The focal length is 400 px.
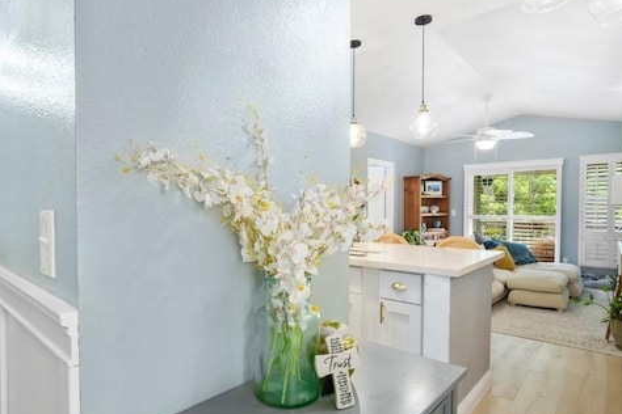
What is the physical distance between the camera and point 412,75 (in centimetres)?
498

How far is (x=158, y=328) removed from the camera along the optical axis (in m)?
0.76

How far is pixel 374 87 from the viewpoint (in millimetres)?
5146

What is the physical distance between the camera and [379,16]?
2.98 meters

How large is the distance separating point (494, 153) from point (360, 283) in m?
6.45

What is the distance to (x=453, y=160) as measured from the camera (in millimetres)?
8318

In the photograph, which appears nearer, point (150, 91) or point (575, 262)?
point (150, 91)

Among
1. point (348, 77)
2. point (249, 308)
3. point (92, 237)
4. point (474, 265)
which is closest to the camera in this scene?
point (92, 237)

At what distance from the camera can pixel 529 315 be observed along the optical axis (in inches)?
178

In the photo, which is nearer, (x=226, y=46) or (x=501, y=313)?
(x=226, y=46)

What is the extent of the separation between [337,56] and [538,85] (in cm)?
539

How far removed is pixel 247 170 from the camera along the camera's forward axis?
96 cm

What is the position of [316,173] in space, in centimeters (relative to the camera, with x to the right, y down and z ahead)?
(1, -10, 118)

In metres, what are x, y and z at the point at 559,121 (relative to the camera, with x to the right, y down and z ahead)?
(4.26, -1.47, 7.31)

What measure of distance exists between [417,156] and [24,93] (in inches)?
320

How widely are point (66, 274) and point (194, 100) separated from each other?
0.42 m

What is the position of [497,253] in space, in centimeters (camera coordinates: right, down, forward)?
(127, 32, 283)

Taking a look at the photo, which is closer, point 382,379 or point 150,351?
point 150,351

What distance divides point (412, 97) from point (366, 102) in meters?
0.65

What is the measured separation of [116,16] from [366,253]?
87.9 inches

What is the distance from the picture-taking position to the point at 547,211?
7.47m

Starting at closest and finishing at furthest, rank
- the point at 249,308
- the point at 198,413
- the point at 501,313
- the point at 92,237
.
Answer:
the point at 92,237
the point at 198,413
the point at 249,308
the point at 501,313

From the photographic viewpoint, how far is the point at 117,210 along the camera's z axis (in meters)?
0.70
